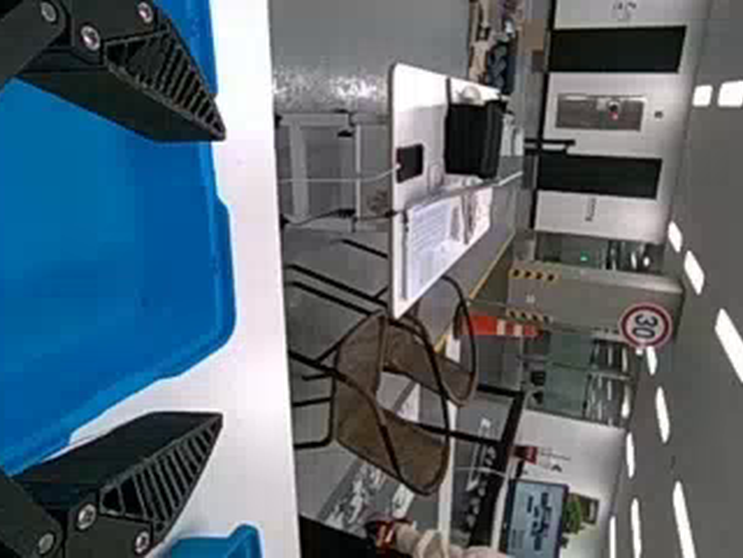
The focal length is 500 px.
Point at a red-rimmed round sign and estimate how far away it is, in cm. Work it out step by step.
Position in the image: (644, 324)
Edge pixels: (621, 325), (672, 325)
Size in pixels = 672 - 621 = 51 px
Real size ≈ 45.0 cm
Depth = focal length * real size / size in pixels = 500 * 45.0 / 51 = 441.2 cm
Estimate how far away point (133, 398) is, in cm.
44.6
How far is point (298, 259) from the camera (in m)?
2.14
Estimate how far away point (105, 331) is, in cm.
40.3
